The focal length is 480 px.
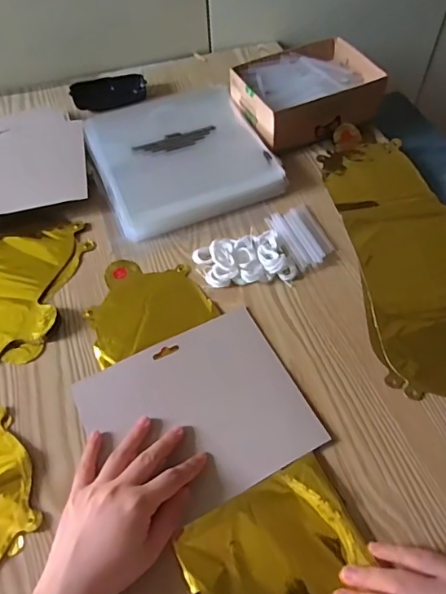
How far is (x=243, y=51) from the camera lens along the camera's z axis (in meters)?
0.832

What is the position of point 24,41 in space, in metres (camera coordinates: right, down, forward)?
(-0.312, -0.405, 0.758)

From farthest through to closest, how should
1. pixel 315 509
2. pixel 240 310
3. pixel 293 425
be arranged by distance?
pixel 240 310 > pixel 293 425 > pixel 315 509

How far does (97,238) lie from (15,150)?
7.61 inches

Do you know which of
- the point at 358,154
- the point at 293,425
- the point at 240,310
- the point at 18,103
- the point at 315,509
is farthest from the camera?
the point at 18,103

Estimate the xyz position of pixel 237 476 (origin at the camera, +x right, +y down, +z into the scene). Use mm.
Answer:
(13, 157, 432)

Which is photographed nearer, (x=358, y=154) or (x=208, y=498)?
(x=208, y=498)

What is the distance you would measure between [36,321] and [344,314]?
1.080 feet

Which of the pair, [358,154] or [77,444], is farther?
[358,154]

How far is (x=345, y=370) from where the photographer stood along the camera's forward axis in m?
0.483

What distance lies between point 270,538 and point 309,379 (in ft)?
0.477

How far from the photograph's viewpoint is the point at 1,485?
0.435 m

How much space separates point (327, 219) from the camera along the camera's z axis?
594mm

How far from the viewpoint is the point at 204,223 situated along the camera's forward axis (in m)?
0.600

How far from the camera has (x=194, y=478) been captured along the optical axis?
42.3 centimetres

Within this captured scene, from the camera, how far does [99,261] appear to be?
571 millimetres

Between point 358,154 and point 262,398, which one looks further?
point 358,154

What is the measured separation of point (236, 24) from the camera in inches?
32.19

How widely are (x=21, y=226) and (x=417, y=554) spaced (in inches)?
21.29

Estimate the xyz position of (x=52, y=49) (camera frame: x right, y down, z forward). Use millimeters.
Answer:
(-275, -402, 776)

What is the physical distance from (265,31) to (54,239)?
1.814 feet

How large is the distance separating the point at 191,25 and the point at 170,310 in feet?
1.774

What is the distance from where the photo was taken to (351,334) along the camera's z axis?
50.5 centimetres
